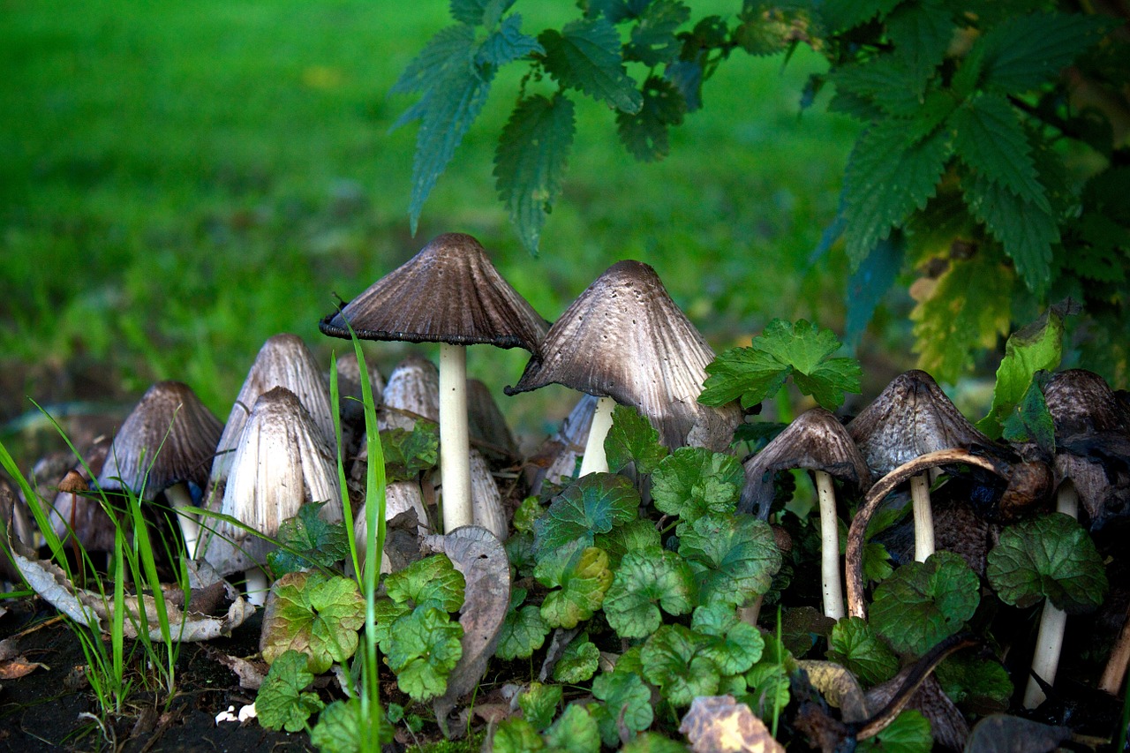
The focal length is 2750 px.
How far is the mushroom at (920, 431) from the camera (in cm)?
74.2
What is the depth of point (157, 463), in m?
0.83
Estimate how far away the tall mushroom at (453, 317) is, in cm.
76.6
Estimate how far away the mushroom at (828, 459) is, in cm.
73.2
